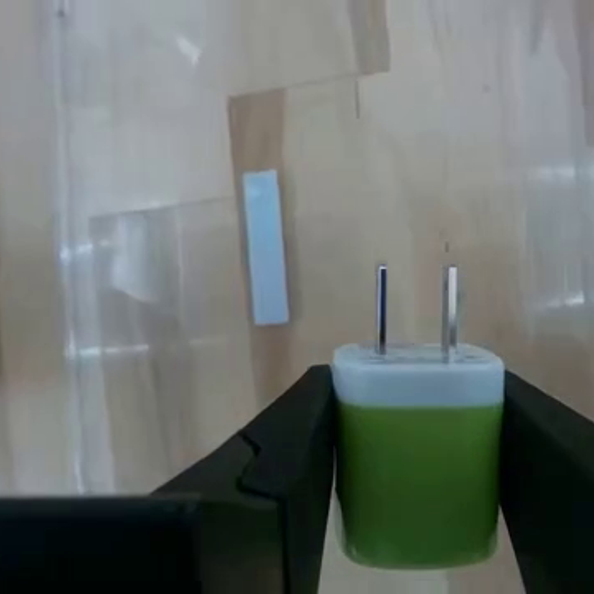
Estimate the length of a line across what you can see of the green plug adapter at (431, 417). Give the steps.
Actual span ≈ 2.6 cm
Endpoints: (339, 417), (500, 417)
Span in pixels = 500 - 339 = 161 px
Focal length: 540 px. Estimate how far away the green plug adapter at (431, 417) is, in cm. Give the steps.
Depth = focal length × actual span / span in pixels = 540 × 2.6 / 161 = 8.7 cm
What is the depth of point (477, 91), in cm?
12.8
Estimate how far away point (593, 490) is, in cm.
6.3
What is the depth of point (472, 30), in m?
0.128
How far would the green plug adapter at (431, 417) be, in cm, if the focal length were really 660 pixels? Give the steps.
Depth = focal length × actual span / span in pixels = 660 × 2.6 / 161 = 10.7 cm
